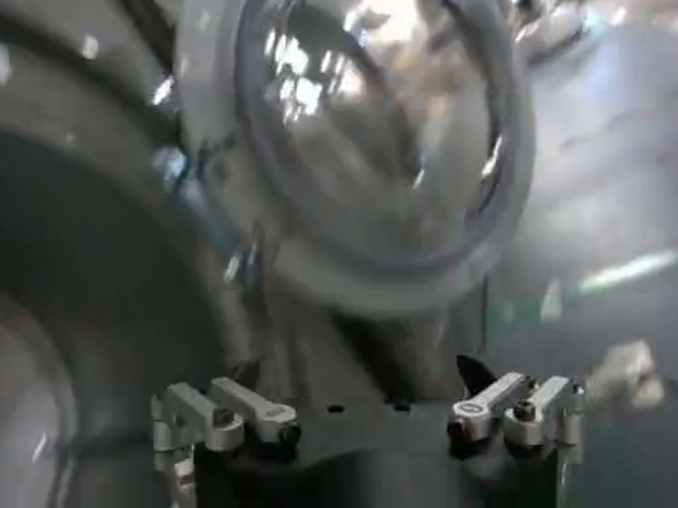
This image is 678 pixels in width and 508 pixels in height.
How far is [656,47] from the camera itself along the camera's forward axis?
2.233 meters

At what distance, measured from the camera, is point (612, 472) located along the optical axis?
600 millimetres

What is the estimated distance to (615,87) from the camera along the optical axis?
6.842 ft

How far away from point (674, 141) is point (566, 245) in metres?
0.508

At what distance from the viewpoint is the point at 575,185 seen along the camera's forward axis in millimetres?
1448

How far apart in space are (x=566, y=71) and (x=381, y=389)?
3.053 metres

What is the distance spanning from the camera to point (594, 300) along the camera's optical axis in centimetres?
92.7

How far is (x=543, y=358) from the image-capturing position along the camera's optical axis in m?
0.866

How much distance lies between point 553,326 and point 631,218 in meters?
0.405

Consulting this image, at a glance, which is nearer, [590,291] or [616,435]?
[616,435]

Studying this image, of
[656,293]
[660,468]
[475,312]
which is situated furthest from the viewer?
[475,312]

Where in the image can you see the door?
[369,126]

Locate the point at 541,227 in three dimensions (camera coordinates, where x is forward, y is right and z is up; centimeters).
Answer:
(134.9, 60.4, 8.0)

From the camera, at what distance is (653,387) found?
67.5 centimetres

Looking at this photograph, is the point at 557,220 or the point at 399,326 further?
the point at 557,220

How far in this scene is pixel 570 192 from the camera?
56.27 inches

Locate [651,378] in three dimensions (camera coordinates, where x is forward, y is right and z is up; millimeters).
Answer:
(690, 480, -192)

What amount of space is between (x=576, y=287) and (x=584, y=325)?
0.141 m
